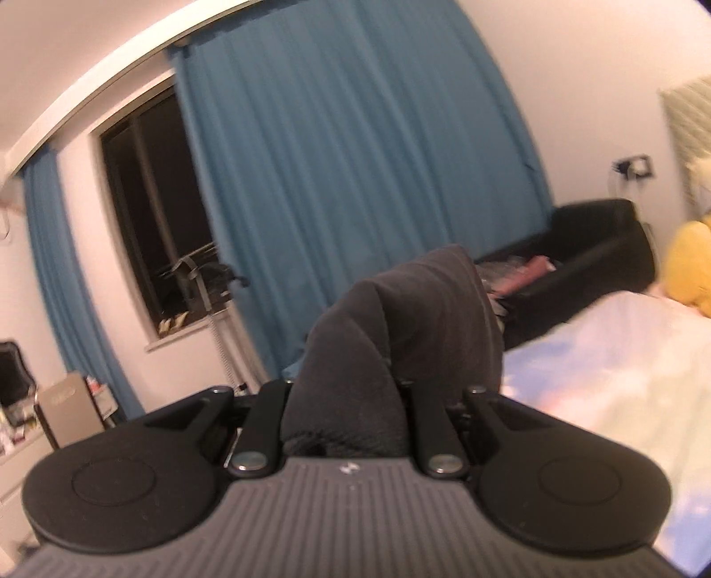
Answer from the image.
shallower of the spot at pixel (380,239) and the black sofa ... the black sofa
depth of the spot at pixel (329,202) ... 1.48 meters
distance the spot at pixel (225,254) to the spot at pixel (577,186) ... 1.68 meters
